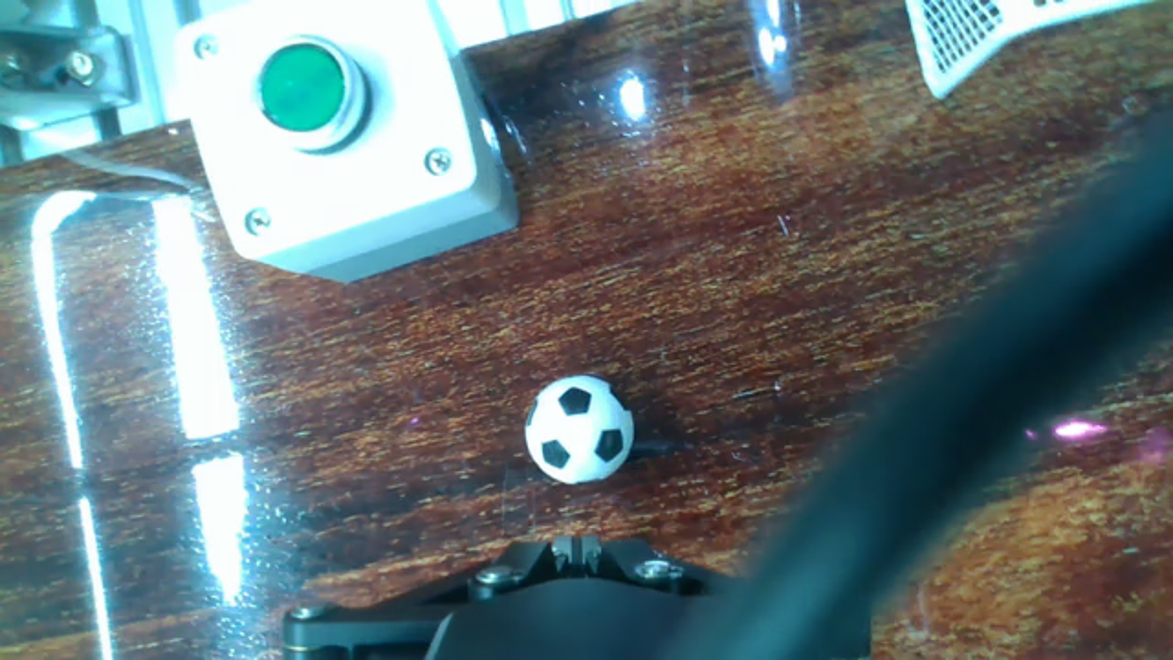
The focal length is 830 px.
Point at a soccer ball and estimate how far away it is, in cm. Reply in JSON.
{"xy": [580, 428], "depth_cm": 25.8}
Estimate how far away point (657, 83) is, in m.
0.30
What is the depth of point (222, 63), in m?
0.23
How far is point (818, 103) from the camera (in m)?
0.29
